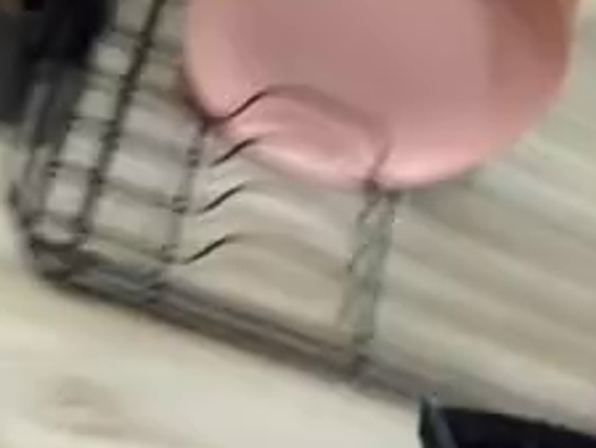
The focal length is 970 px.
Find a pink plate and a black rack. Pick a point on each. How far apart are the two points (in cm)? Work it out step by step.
Pink plate: at (380, 11), depth ≈ 46.2 cm
Black rack: at (133, 176), depth ≈ 49.1 cm
Gap across the image ≈ 14.0 cm
Depth gap = 49.1 − 46.2 = 2.9 cm
Distance = √(gap across the image² + depth gap²) = √(14.0² + 2.9²) = 14.3 cm
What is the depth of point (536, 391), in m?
0.535
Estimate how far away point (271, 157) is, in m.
0.520
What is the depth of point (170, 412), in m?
0.471
